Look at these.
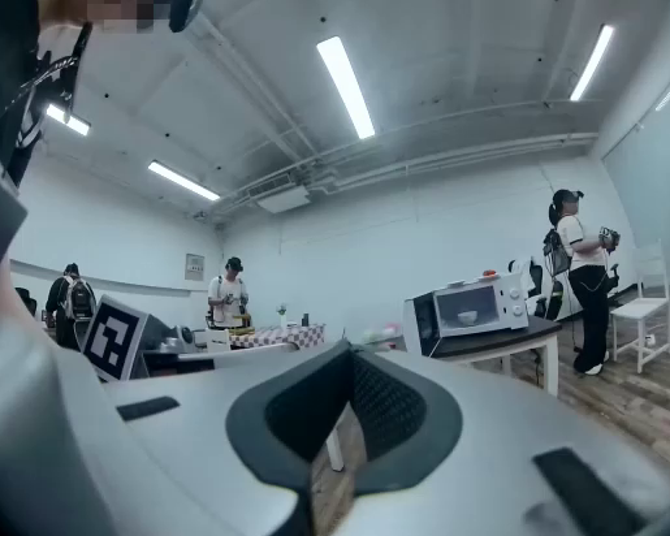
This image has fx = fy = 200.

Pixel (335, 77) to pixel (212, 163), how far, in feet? 8.7 ft.
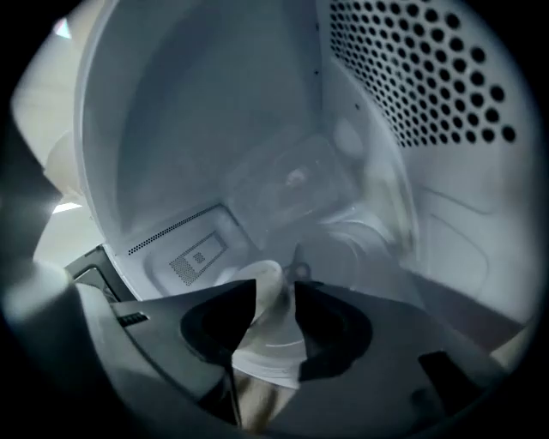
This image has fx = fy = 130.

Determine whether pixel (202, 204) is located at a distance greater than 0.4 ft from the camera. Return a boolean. True
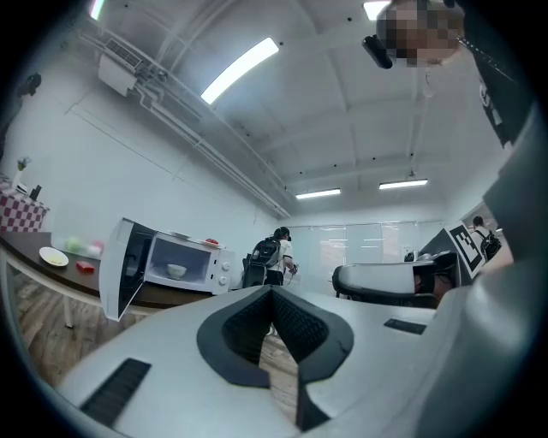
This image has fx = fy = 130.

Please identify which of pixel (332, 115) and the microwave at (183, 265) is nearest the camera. The microwave at (183, 265).
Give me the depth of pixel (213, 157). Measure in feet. 7.7 ft.
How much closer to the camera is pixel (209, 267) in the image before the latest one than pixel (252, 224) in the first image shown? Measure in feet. 12.8 ft.
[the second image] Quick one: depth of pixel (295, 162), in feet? 0.8 ft.
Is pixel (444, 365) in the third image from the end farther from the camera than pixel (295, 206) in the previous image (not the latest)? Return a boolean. False
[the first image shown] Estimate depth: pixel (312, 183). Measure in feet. 9.8 ft.
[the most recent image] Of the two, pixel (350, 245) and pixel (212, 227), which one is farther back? Pixel (350, 245).
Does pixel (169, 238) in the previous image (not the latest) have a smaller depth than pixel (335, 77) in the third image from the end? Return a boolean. True
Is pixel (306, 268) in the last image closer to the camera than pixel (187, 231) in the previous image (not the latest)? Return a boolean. False
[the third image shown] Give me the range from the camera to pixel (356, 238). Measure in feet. 11.1 ft.
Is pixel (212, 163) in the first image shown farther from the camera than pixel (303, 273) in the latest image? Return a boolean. False
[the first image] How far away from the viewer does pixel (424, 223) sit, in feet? 9.1 ft.
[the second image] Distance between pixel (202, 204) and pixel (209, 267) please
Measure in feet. 0.4 ft.
